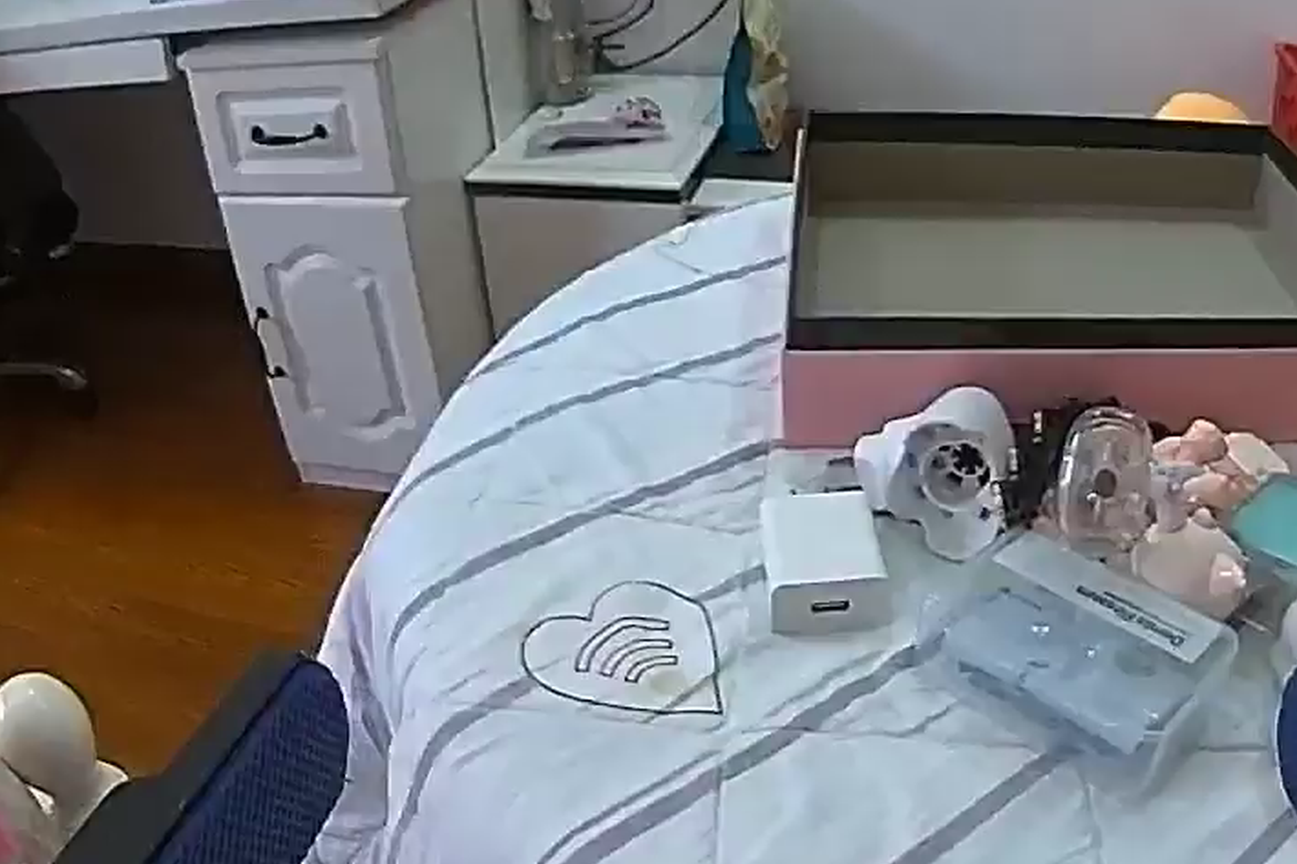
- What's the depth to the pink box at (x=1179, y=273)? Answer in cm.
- ~58.2 centimeters.
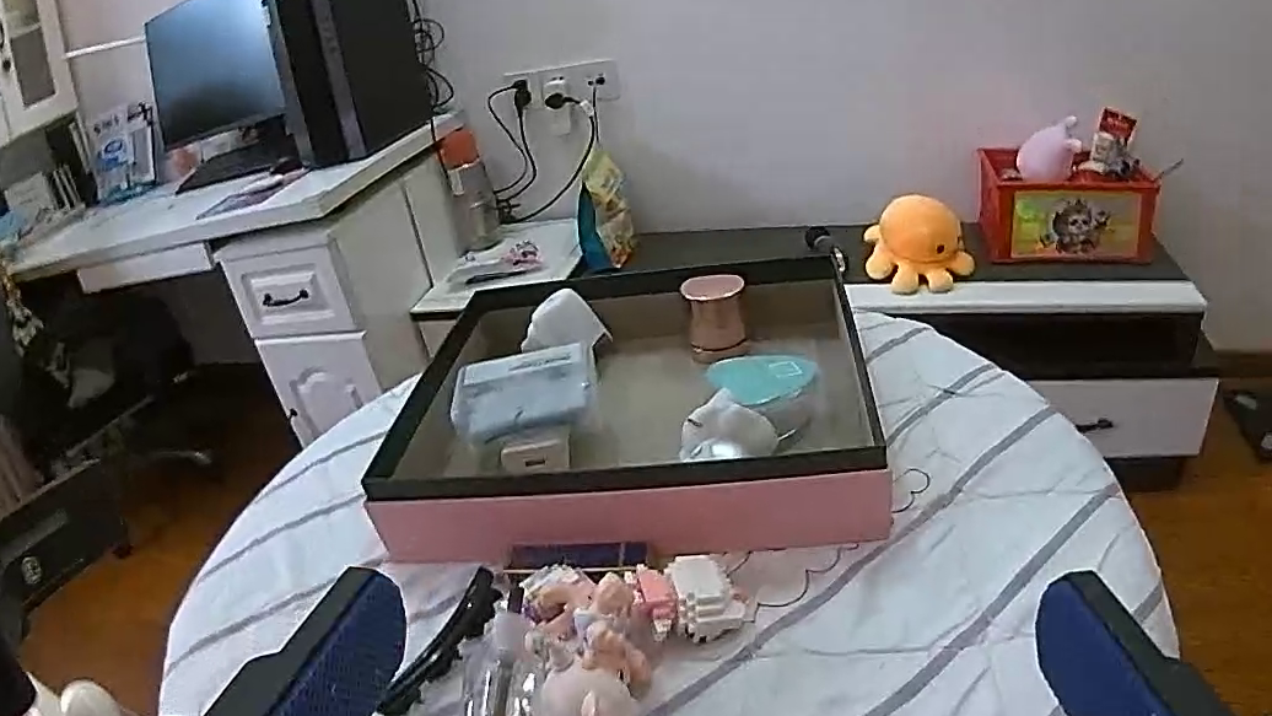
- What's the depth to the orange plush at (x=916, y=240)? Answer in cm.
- ~125.3 centimeters.
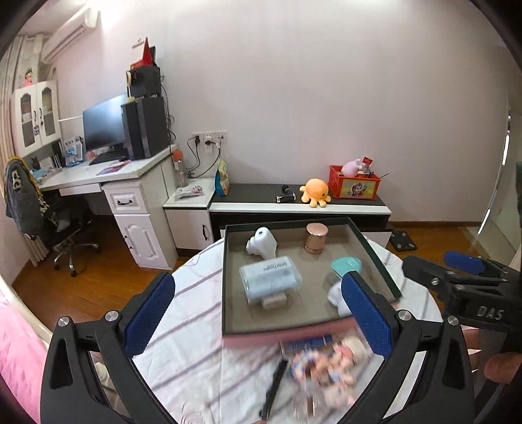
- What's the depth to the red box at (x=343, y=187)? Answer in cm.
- ~122.1 centimeters.
